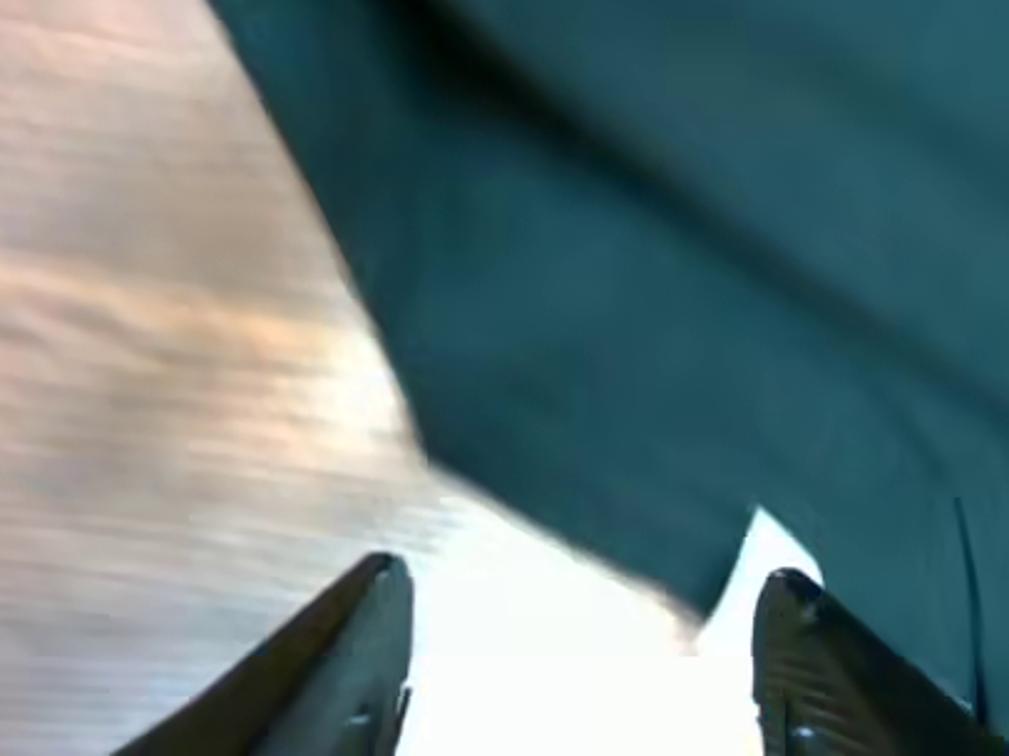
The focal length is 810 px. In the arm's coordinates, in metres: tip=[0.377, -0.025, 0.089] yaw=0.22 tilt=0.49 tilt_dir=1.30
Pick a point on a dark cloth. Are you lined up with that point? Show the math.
Dark cloth: at (843, 162)
Where the gripper would land: (485, 442)
Gap right in the picture ≈ 0.091 m
Gap up in the picture ≈ 0.069 m
Picture right, in the arm's axes = (cos(yaw), sin(yaw)) = (cos(0.22), sin(0.22)) = (0.976, 0.218)
Picture up, in the arm's axes = (-sin(yaw), cos(yaw)) = (-0.218, 0.976)
Move = gap right × picture right + gap up × picture up = 0.091 × (0.976, 0.218) + 0.069 × (-0.218, 0.976) = (0.074, 0.087) m
Goal = tip + move = (0.377, -0.025) + (0.074, 0.087) = (0.451, 0.062) m
Distance to move = √(0.074² + 0.087²) = 0.114 m
Lined up (within 0.02 m)? 0.114 ≥ 0.02, so no
